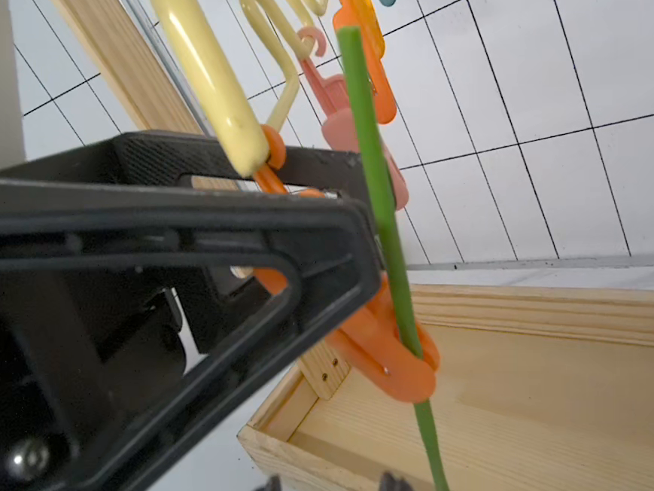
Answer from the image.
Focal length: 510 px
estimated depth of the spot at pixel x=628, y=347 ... 44.0 cm
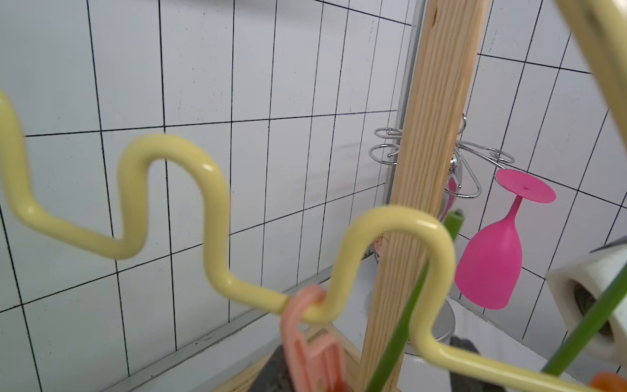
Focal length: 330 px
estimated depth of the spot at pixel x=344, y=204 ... 65.6 cm
